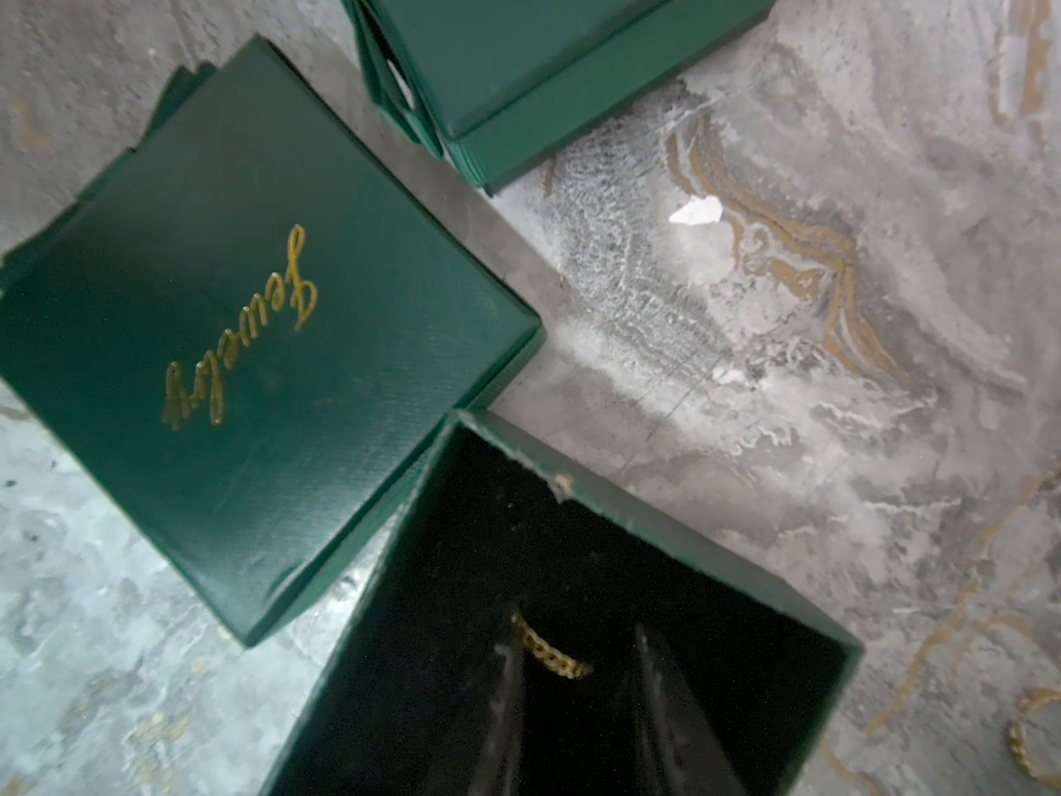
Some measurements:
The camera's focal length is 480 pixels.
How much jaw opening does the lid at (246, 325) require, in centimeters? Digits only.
8.1
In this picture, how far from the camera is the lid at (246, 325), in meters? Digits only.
0.097
